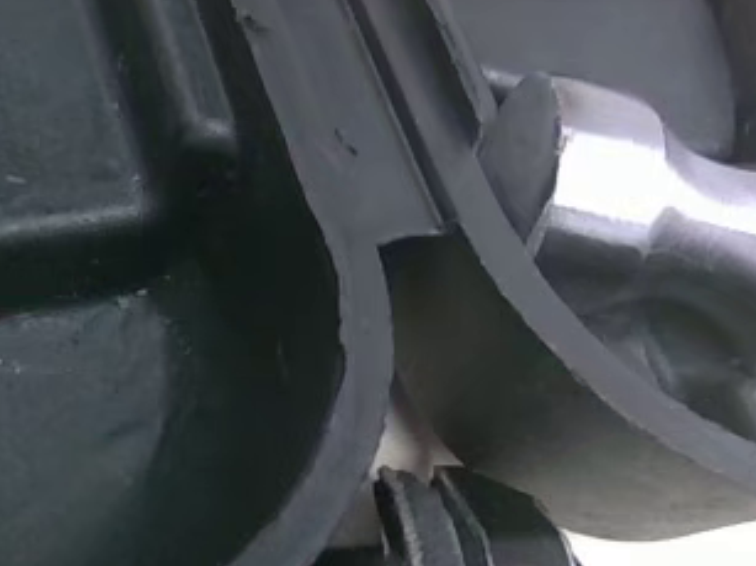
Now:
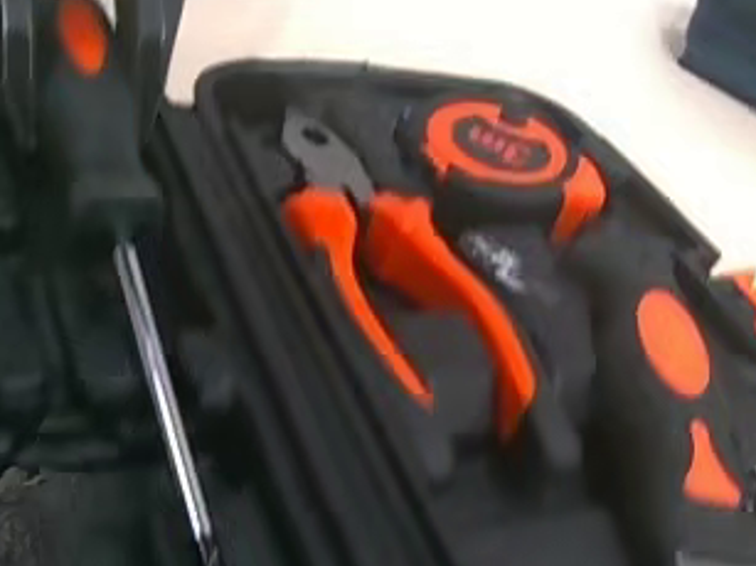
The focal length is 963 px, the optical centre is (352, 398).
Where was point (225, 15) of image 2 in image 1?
out of view
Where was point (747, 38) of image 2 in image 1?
out of view
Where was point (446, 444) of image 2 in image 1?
out of view
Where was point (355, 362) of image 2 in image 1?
out of view
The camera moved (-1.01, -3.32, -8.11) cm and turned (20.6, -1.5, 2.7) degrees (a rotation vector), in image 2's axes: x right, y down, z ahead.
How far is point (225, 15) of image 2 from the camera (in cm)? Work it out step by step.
Match in image 1: out of view, so can't triangulate
Depth ≈ 38.4 cm
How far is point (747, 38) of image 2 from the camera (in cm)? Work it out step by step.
Match in image 1: out of view, so can't triangulate
Depth ≈ 46.1 cm
